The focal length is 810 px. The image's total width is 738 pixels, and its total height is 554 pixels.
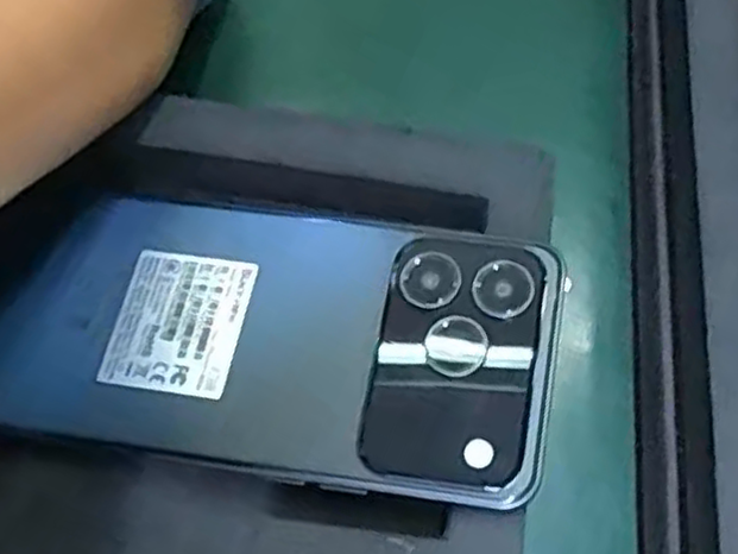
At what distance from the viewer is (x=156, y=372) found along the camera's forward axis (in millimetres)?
233

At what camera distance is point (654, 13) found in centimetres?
27.9

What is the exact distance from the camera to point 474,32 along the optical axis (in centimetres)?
56.1

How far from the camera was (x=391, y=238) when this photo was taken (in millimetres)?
234

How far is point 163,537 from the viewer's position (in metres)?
0.23

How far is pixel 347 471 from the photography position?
0.21 m

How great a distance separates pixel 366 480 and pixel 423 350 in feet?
0.12

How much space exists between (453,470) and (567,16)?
0.39 m

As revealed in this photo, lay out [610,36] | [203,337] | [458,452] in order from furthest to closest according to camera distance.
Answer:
[610,36] > [203,337] > [458,452]

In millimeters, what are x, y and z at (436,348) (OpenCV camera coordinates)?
(19, 19, 218)

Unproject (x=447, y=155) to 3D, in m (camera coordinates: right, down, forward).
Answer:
(0.025, -0.039, 0.258)

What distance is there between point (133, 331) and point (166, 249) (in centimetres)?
2.6

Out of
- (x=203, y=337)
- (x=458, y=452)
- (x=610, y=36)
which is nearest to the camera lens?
(x=458, y=452)

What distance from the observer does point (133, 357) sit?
235 millimetres

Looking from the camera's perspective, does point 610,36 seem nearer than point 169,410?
No

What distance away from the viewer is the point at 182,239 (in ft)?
0.82

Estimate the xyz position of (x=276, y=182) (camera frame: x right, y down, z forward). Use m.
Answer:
(-0.027, -0.028, 0.253)

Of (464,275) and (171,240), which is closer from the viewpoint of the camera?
(464,275)

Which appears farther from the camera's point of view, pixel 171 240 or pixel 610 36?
pixel 610 36

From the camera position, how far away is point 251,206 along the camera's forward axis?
251mm

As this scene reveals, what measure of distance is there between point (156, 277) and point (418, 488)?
9.8 centimetres

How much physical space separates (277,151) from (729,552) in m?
0.17

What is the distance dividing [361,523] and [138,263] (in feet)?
0.33
